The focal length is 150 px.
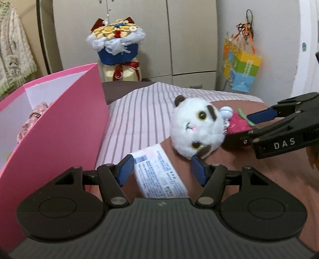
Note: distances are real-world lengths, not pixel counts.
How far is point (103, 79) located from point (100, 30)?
36.1 centimetres

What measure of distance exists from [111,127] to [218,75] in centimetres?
99.5

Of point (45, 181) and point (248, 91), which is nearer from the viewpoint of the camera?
point (45, 181)

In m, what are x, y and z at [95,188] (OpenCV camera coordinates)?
(-0.076, 0.078, 0.151)

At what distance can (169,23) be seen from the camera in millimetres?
744

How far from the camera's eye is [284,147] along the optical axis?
0.10 m

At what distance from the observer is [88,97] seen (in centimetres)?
18.2

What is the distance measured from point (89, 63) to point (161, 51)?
0.45 meters

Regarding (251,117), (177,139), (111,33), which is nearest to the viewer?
(177,139)

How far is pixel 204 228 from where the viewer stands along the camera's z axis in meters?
0.04

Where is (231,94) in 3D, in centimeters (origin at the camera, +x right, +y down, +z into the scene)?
(18.0, -7.2, 34.7)

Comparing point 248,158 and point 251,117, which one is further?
point 251,117

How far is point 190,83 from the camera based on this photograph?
3.283 ft

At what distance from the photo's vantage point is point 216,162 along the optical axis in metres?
0.18

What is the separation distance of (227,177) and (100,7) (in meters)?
0.95

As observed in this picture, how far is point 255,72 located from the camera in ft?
1.79

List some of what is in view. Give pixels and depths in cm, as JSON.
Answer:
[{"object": "white tissue pack", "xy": [160, 173], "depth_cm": 14.7}, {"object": "colourful paper bag", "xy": [239, 67], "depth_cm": 55.5}, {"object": "pink box", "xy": [60, 127], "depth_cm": 11.1}, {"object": "flower bouquet", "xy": [117, 47], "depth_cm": 53.6}]

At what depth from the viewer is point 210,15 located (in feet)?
2.44
